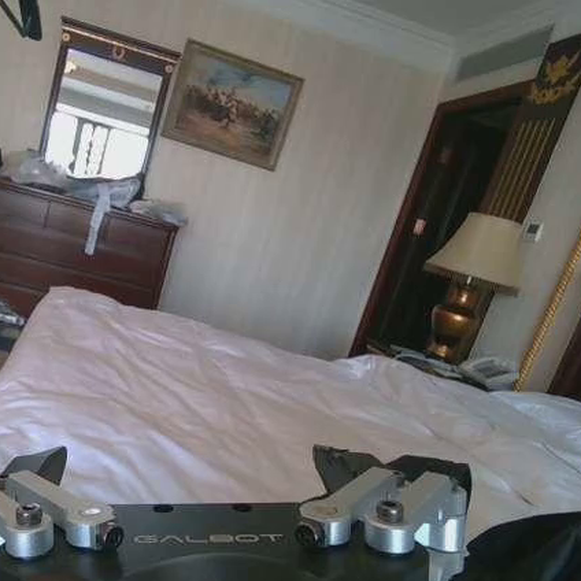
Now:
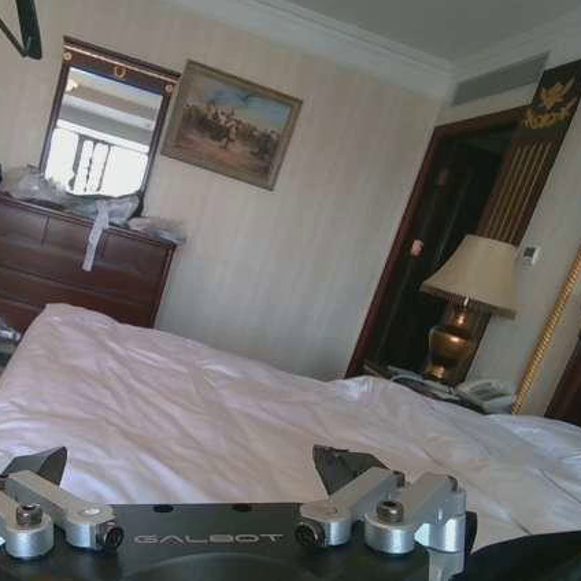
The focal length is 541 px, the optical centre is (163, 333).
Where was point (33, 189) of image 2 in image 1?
[34, 173]
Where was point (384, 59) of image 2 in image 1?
[386, 35]
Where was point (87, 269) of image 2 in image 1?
[89, 252]
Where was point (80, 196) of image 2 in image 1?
[80, 179]
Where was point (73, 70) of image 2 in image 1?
[71, 52]
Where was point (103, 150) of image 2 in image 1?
[103, 132]
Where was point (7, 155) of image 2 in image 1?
[7, 139]
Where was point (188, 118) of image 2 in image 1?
[188, 99]
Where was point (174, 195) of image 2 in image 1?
[175, 177]
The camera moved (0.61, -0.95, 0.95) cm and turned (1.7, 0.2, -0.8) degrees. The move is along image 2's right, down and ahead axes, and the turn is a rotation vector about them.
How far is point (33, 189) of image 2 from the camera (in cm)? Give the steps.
In image 1: (34, 173)
Lens distortion: small
Corrected for the turn = (34, 173) rotated by (-1.7, -0.2, 0.8) degrees = (35, 188)
Parallax in x = 35 - 33 = 2 px, too small to triangulate
Depth by eye: about 314.1 cm
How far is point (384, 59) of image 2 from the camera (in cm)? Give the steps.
In image 1: (386, 35)
Lens distortion: small
Corrected for the turn = (386, 35) rotated by (-1.7, -0.2, 0.8) degrees = (384, 59)
Parallax in x = 384 - 384 = 0 px, too small to triangulate
Depth by eye: about 360.8 cm
